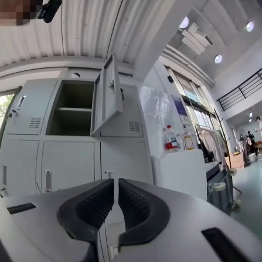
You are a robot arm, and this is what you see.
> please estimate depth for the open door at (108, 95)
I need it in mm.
Roughly 353 millimeters.
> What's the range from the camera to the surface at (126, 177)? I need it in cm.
About 41.5 centimeters.
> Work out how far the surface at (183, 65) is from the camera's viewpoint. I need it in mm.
Close to 3244 millimeters.
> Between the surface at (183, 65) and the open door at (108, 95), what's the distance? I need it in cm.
Straight line: 469.4 centimeters.
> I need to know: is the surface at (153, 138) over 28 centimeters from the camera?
Yep
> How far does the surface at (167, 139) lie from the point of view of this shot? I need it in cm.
Somewhere near 69.9 centimeters.
